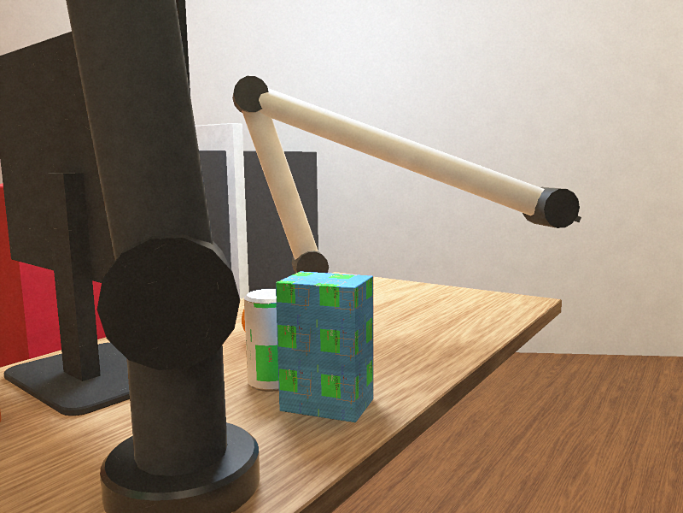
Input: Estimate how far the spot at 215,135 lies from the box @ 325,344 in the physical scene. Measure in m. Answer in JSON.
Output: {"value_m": 2.099}
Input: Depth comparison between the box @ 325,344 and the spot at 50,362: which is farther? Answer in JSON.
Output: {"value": "spot at 50,362"}
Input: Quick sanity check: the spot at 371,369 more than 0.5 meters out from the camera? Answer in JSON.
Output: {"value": true}
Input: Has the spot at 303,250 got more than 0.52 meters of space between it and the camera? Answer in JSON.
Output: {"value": true}
